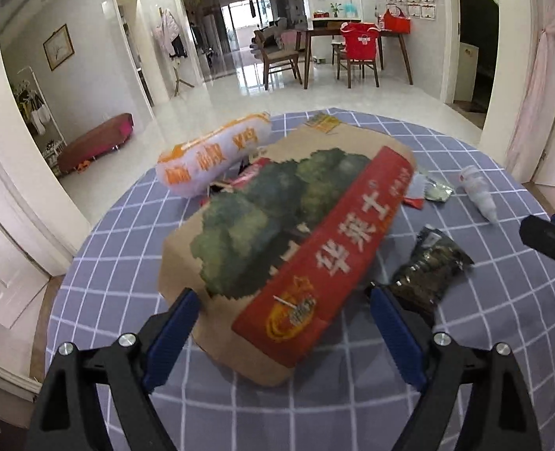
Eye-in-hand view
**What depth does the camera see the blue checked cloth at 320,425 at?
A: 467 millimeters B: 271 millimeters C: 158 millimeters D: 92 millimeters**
D

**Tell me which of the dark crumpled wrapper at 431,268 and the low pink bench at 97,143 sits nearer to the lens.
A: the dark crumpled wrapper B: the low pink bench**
A

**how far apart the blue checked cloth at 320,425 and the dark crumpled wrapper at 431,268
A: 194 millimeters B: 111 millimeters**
B

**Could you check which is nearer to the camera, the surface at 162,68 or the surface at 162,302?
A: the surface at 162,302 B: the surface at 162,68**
A

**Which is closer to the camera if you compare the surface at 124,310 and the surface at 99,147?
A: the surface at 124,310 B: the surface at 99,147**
A

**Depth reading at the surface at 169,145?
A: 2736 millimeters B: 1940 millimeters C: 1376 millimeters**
B

